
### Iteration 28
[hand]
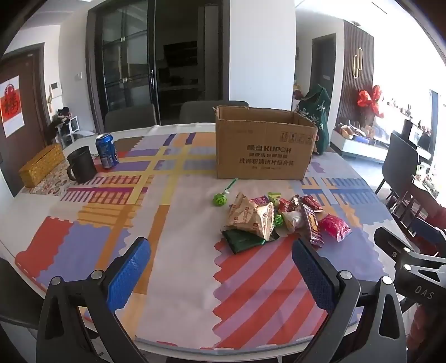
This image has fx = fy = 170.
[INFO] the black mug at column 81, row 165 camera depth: 0.38 meters
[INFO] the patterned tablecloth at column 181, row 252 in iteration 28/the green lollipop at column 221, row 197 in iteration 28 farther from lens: the green lollipop
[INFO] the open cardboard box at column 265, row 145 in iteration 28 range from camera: 0.35 meters

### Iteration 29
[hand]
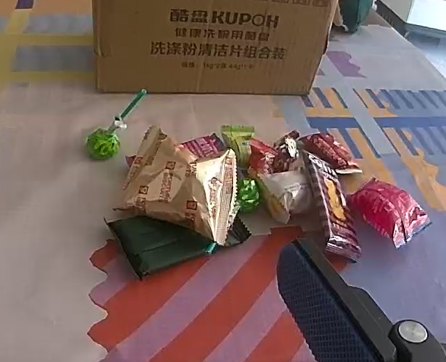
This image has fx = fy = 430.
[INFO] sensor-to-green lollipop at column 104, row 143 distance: 0.31 meters

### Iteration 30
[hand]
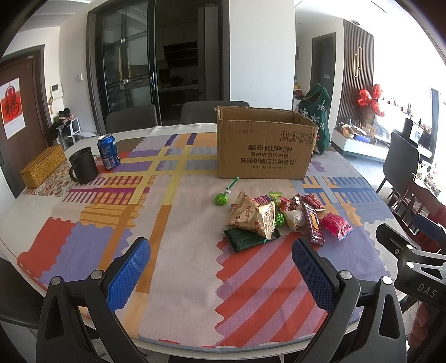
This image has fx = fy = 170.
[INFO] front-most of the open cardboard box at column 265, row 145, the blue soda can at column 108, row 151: the open cardboard box

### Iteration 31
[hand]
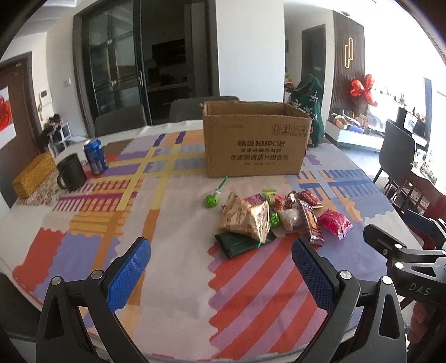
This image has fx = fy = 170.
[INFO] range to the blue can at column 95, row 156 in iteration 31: 0.39 meters
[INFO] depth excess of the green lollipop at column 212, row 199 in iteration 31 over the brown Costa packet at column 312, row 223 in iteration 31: 0.06 meters
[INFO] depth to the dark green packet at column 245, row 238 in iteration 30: 0.26 meters
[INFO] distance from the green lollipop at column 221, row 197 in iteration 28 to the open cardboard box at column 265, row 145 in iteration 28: 0.14 meters
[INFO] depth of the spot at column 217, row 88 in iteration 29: 0.41 meters
